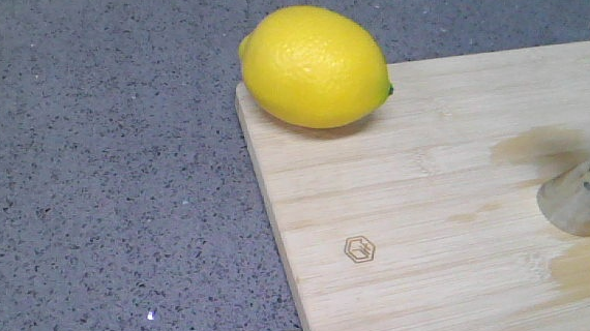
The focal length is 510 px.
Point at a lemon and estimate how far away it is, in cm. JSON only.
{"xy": [315, 68], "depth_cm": 27.1}
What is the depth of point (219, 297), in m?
0.274
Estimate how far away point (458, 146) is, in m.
0.322
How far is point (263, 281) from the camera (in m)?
0.281
